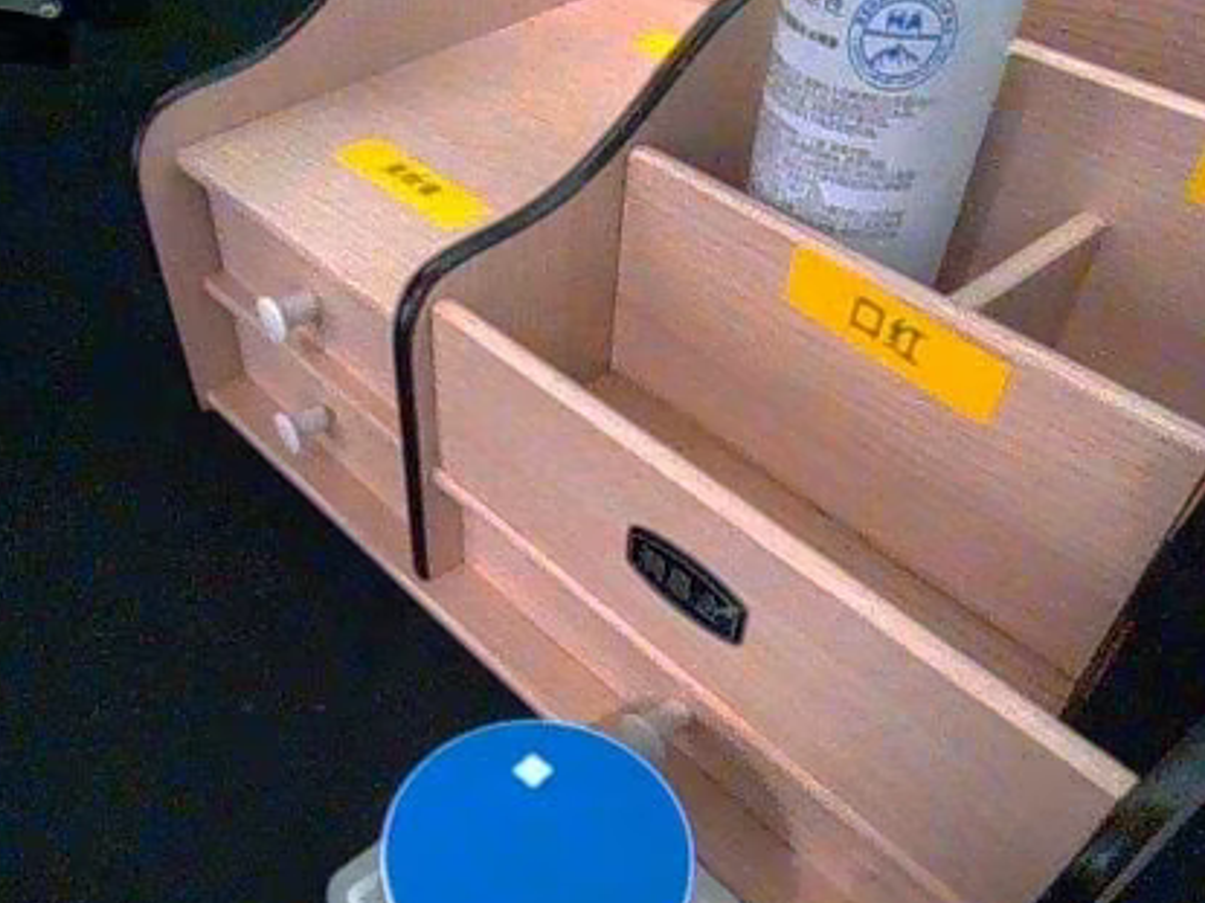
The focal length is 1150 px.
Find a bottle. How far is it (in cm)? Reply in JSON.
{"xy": [901, 13], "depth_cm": 19.9}
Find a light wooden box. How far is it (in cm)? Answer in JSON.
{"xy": [558, 390], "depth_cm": 22.3}
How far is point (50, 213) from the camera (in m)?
0.448
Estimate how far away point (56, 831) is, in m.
0.265
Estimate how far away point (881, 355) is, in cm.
22.3
